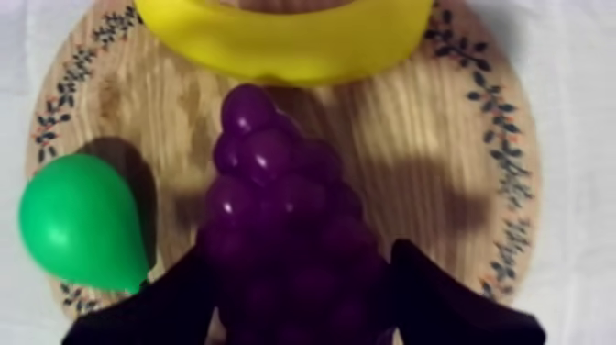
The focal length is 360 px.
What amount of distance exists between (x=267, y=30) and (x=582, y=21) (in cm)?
18.8

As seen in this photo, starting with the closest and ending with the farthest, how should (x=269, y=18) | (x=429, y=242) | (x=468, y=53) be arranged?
(x=269, y=18)
(x=468, y=53)
(x=429, y=242)

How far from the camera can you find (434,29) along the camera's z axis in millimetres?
158

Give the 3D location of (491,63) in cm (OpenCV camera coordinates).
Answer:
(8.7, -5.5, 15.8)

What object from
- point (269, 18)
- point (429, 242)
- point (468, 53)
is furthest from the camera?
point (429, 242)

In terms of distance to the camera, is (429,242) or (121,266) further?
(429,242)

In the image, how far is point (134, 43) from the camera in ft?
0.523

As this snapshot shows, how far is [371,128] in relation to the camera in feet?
0.560

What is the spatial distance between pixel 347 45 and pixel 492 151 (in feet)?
0.304

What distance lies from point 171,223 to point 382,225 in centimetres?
11.1

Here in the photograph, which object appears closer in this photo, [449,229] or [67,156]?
[67,156]

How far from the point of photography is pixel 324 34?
0.134 meters

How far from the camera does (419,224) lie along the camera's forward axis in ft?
0.583

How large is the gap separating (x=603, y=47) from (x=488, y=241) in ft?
0.484

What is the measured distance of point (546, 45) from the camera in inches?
6.41

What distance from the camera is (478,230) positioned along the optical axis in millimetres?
174

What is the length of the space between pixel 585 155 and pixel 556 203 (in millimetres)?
36

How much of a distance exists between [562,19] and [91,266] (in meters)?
0.282

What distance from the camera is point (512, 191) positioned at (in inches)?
6.62

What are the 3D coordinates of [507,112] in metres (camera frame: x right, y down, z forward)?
(0.096, -0.031, 0.162)

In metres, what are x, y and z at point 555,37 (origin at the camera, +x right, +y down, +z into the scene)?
(0.138, -0.079, 0.162)

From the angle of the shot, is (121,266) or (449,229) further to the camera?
(449,229)

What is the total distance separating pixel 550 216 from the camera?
0.590ft
